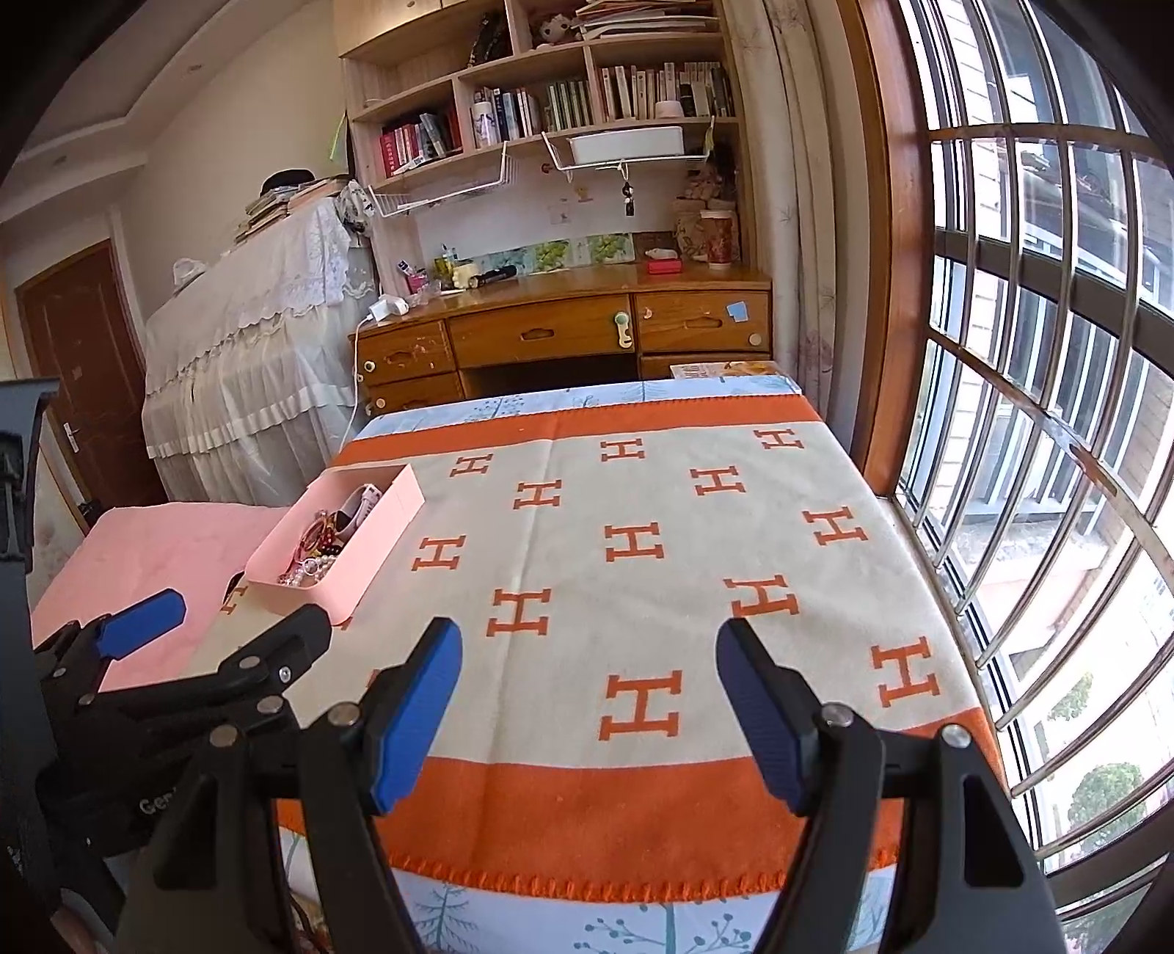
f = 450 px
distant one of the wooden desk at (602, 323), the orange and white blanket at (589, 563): the wooden desk
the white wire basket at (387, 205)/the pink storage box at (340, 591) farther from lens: the white wire basket
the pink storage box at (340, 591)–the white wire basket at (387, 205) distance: 140.5 cm
